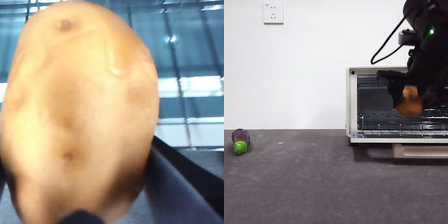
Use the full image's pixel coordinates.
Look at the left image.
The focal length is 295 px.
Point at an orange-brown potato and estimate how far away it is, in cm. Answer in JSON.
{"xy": [80, 118], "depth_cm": 8.4}
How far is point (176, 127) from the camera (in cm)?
19.5
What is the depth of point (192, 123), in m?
0.194
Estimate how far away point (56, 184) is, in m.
0.085
